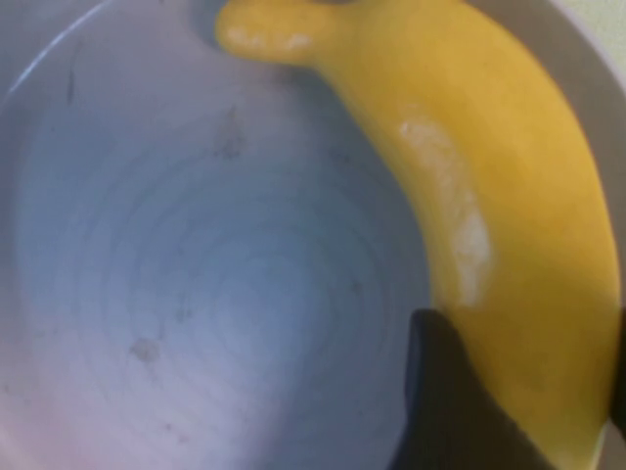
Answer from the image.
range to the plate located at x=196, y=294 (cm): 15.7
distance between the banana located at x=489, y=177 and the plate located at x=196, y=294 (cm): 8.1
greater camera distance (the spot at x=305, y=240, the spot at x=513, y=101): spot at x=305, y=240
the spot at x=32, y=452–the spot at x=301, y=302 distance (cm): 8.5
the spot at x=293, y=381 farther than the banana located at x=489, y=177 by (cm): 4.5
